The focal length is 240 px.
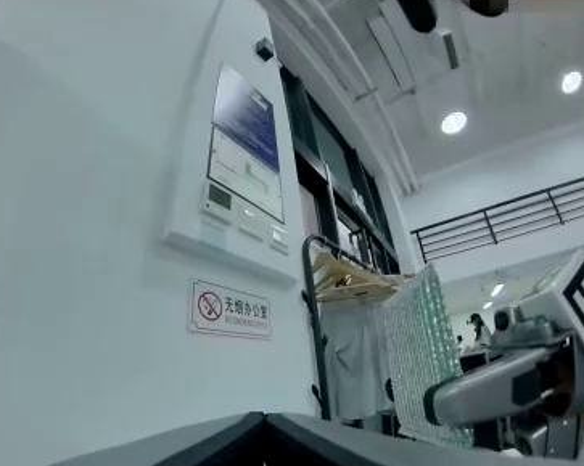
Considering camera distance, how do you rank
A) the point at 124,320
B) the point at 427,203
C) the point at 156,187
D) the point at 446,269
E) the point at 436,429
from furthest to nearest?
the point at 427,203 → the point at 446,269 → the point at 156,187 → the point at 124,320 → the point at 436,429

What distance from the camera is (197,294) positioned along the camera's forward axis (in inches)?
18.73

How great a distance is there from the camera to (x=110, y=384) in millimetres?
261

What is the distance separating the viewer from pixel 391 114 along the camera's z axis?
4.768 m

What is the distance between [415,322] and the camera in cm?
16.8

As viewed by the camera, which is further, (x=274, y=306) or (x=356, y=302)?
(x=356, y=302)

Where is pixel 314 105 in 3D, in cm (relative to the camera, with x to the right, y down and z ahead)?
(37.2, -201.7, 381.4)

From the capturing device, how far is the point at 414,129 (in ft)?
16.508

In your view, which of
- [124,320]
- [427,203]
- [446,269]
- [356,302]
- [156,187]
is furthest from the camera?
[427,203]

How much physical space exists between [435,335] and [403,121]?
5746 millimetres

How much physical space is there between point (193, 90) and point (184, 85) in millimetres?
37

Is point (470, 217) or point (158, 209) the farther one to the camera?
point (470, 217)

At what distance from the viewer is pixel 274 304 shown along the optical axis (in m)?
0.662

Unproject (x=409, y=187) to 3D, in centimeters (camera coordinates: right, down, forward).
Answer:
(296.4, -124.1, 612.7)

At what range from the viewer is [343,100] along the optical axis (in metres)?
3.901

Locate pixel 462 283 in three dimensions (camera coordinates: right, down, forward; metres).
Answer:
(3.906, 0.959, 4.966)

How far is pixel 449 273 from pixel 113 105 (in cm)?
604.5

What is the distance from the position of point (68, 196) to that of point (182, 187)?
0.230 metres

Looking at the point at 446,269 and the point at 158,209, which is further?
the point at 446,269

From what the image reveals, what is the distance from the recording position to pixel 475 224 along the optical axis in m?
4.997

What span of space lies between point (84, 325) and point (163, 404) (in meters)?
0.191

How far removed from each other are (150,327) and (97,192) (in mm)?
277

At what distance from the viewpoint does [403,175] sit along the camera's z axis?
578.8 cm
